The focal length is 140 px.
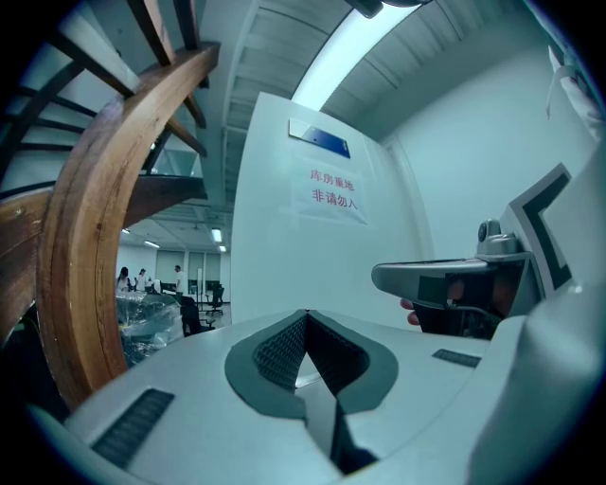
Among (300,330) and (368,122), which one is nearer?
(300,330)

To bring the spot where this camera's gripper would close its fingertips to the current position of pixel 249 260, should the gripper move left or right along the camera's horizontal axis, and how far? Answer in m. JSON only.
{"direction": "left", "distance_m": 0.130}

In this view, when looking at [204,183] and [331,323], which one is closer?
[331,323]

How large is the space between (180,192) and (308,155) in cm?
100.6

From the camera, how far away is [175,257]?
123.23 inches

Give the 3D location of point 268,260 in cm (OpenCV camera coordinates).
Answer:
(-8.4, 4.5, 32.0)

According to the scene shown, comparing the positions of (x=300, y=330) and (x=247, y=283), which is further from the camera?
(x=247, y=283)

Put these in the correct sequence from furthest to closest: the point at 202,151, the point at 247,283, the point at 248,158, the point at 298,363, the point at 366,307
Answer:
1. the point at 202,151
2. the point at 366,307
3. the point at 248,158
4. the point at 247,283
5. the point at 298,363

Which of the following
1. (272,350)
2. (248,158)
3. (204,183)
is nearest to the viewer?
(272,350)

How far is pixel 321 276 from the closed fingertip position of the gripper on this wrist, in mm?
267

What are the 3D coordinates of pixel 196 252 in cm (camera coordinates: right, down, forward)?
(-297.4, 30.5, 337.4)

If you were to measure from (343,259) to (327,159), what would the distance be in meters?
0.360

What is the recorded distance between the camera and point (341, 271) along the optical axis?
15.88 inches

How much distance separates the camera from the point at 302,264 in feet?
1.165

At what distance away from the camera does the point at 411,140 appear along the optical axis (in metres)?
0.663

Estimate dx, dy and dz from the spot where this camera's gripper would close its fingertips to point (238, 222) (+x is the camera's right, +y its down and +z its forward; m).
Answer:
(-0.160, -0.097, 0.197)

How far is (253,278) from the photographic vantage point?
0.298 m

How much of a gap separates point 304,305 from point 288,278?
0.081 m

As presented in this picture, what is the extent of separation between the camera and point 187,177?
36.63 inches

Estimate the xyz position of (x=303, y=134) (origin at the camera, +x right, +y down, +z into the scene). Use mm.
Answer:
(-6, -393, 456)

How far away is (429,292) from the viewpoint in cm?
8.0

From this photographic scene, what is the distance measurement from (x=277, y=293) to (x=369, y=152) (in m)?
0.776

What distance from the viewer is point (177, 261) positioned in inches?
123.09

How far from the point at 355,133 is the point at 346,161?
0.293 m

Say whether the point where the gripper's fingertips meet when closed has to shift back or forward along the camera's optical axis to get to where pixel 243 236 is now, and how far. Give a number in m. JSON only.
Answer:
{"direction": "forward", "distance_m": 0.197}

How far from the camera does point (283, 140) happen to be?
0.412m

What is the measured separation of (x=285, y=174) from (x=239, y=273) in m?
0.292
